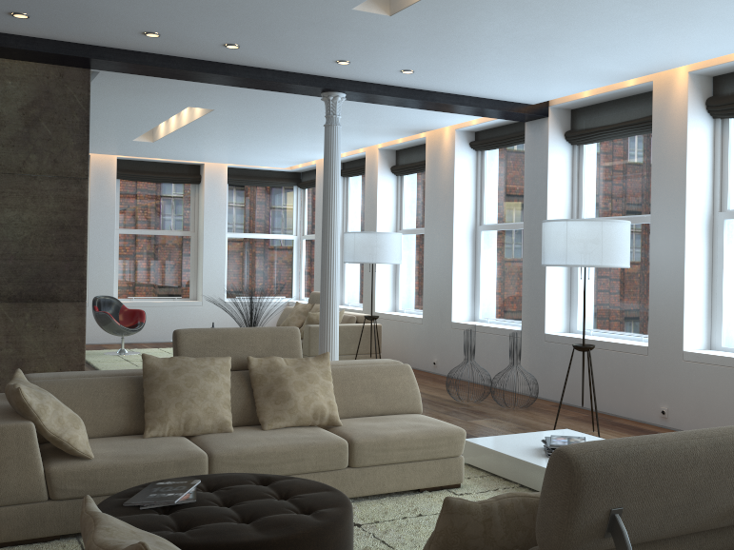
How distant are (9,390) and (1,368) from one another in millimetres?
2879

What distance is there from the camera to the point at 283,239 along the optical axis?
15310mm

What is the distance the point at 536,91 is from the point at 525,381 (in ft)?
9.16

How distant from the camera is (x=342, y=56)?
22.0ft

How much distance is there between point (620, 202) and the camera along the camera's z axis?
8.13 meters

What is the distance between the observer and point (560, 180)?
8.62 m

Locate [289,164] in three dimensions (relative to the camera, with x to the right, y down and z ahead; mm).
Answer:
(-1279, -1847, 14095)

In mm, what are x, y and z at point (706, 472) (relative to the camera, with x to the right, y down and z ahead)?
(825, 480, 2022)

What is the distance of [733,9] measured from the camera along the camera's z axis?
5196 millimetres

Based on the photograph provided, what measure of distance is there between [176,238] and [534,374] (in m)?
7.77

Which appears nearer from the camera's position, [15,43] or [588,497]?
[588,497]

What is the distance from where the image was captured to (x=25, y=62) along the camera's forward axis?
6.77 m

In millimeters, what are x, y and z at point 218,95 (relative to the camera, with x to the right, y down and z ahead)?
(-1471, -1782, 8431)

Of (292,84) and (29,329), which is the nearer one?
(29,329)

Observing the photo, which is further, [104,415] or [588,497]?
[104,415]

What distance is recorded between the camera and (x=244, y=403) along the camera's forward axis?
4.99m

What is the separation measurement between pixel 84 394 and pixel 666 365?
4755 millimetres

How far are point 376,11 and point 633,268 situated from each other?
150 inches

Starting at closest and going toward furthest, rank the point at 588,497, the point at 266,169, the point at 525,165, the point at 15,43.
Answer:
1. the point at 588,497
2. the point at 15,43
3. the point at 525,165
4. the point at 266,169

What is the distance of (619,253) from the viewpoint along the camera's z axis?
6.42 meters

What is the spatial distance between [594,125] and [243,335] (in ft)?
15.6

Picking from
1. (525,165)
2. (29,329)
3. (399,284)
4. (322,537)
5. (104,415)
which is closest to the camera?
(322,537)

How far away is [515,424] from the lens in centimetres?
718
